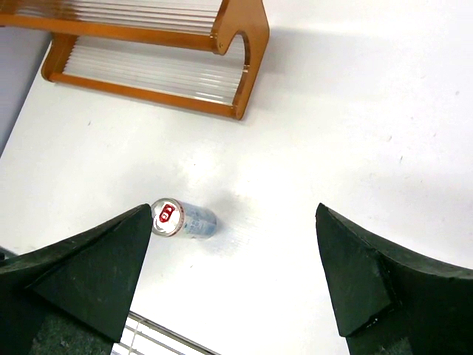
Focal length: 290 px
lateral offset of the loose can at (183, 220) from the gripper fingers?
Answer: left 73 mm
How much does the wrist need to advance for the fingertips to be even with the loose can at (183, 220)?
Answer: 119 mm
